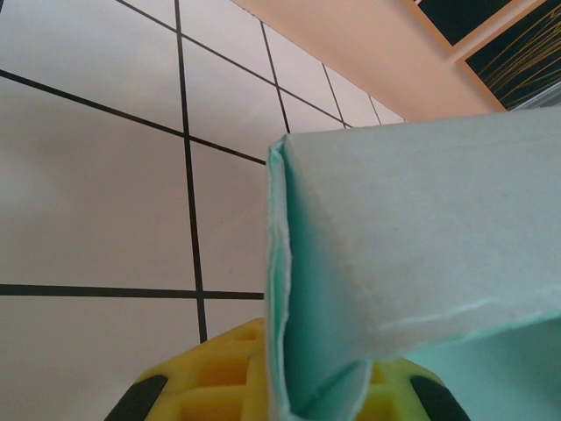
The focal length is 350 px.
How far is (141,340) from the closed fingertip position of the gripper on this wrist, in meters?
0.080

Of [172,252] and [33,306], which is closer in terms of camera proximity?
[33,306]

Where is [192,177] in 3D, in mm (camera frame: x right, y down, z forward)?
(-51, -21, 204)

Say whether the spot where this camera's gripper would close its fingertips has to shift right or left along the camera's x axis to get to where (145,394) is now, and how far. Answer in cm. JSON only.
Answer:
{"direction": "left", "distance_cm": 2.4}

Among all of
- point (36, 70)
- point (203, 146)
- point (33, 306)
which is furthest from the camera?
point (203, 146)

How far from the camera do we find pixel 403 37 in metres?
0.461

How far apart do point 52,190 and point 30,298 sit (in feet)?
0.154

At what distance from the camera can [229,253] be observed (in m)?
0.196

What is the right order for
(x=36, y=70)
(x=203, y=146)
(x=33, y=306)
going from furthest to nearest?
(x=203, y=146), (x=36, y=70), (x=33, y=306)

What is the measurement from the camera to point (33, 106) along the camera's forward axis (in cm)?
15.9

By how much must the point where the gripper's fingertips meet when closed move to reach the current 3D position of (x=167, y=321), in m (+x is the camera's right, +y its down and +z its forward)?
(-0.051, 0.015, 0.061)

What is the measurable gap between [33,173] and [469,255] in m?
0.163

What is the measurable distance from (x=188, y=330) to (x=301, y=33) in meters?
0.378

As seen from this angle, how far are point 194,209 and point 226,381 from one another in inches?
5.23

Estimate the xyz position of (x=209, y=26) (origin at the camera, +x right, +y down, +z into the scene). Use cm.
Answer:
(-5.9, -15.8, 29.4)

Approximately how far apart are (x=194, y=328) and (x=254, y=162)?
128 millimetres

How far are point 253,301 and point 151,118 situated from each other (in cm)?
12.1

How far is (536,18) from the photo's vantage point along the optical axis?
1.568ft

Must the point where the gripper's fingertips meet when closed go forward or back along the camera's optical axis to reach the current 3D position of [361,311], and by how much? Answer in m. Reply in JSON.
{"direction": "back", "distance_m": 0.039}

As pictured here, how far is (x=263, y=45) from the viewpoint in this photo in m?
0.346

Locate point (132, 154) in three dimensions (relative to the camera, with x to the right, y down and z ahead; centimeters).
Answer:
(-7.7, -3.1, 18.3)

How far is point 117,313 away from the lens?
0.467 ft

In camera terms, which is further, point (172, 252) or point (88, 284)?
point (172, 252)

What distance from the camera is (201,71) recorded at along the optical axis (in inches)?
10.13

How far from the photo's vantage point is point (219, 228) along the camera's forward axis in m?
0.200

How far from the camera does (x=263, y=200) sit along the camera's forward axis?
23.7 cm

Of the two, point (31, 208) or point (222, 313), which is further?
point (222, 313)
